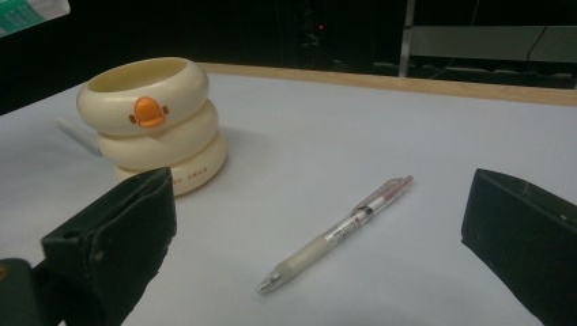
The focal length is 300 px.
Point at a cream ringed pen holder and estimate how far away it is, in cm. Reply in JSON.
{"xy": [144, 105], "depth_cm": 20.7}
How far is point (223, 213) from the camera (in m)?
0.240
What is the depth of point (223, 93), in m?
0.448
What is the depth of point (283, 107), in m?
0.383
